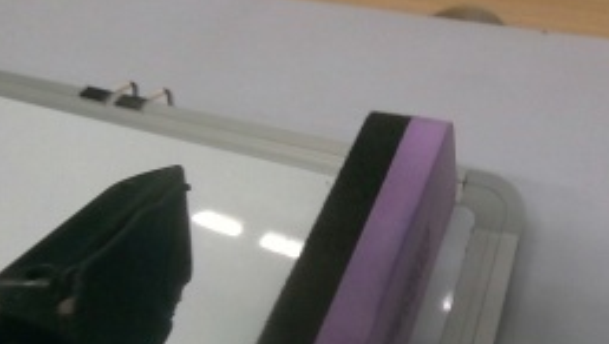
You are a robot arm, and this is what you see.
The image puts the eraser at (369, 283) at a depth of 13.6 cm.
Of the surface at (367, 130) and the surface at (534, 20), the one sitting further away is the surface at (534, 20).
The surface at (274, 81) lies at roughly 28.0 cm from the camera.
